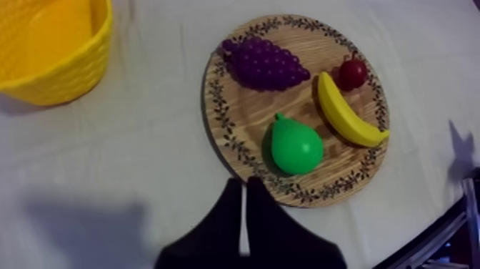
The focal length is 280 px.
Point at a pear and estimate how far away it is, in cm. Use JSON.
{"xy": [297, 145], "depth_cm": 36.9}
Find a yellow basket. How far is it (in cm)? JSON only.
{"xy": [52, 87], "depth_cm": 28.8}
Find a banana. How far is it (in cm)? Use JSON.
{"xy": [362, 134], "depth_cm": 41.8}
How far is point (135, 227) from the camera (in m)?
0.344
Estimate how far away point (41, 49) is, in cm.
35.7
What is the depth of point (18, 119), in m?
0.335
